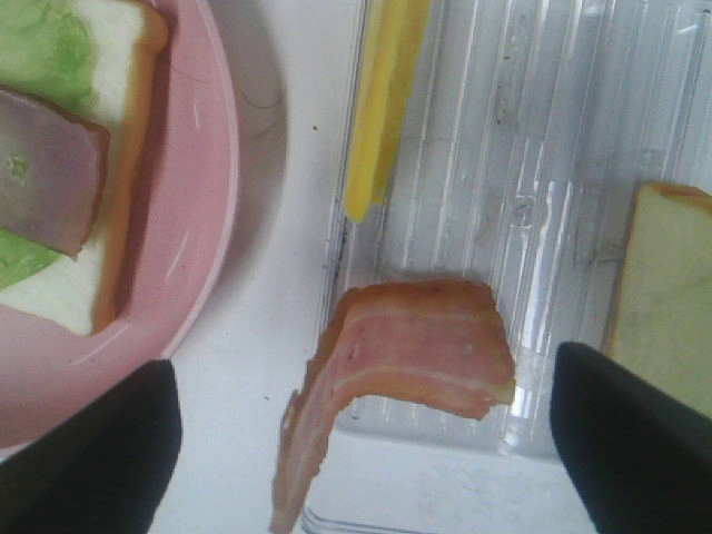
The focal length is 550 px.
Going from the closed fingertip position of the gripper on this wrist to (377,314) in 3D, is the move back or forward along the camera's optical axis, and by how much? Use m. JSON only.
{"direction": "forward", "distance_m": 0.080}

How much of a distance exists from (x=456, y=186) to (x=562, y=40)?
62mm

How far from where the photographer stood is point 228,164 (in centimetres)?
17.9

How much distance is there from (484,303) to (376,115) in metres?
0.108

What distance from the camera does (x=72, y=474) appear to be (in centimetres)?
7.8

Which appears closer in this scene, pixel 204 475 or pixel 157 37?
pixel 157 37

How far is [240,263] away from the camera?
0.689 ft

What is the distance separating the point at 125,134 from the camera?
0.180 metres

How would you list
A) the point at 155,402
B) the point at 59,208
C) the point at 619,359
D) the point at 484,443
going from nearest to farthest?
the point at 155,402 < the point at 59,208 < the point at 619,359 < the point at 484,443

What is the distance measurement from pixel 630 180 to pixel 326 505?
170 millimetres

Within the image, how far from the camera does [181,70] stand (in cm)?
19.1

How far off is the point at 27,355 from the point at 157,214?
0.072 metres

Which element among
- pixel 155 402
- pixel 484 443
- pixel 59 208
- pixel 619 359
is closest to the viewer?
pixel 155 402

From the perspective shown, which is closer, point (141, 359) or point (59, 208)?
point (59, 208)

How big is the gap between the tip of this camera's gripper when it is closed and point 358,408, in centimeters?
10.2

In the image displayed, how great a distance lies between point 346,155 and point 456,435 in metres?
0.117

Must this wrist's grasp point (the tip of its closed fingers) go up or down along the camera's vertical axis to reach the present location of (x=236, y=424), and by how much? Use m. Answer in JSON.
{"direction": "down", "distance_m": 0.038}

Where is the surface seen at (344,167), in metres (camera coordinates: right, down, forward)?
(-0.004, -0.029, 0.203)

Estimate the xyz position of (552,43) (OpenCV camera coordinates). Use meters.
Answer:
(0.069, -0.072, 0.198)

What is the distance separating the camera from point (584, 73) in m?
0.200

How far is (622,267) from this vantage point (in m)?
0.205

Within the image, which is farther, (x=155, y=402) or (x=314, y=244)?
(x=314, y=244)

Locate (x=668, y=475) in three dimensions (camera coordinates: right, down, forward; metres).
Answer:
(0.045, 0.033, 0.080)

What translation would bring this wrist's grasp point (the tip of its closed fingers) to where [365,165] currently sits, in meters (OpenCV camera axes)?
(0.002, -0.049, 0.001)

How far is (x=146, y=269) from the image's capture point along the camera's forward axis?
7.90 inches

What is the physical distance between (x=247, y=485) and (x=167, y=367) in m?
0.130

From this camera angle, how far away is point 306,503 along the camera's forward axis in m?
0.224
